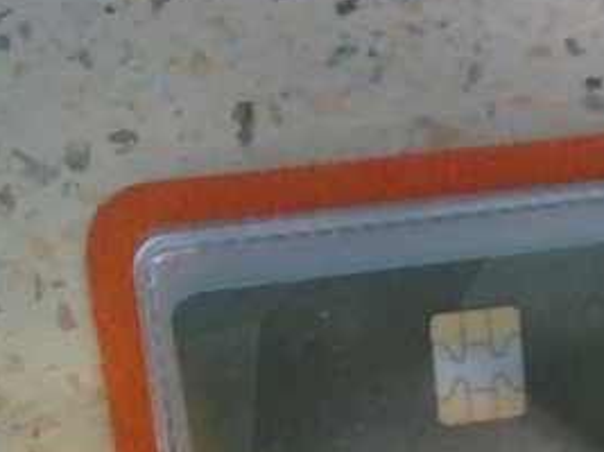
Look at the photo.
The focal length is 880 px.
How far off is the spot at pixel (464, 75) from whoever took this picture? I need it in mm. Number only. 88
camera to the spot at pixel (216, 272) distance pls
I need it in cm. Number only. 9.1
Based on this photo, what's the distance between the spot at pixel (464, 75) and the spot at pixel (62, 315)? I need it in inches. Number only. 1.9
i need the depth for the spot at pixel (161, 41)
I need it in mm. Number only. 89
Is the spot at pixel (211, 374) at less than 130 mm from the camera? yes
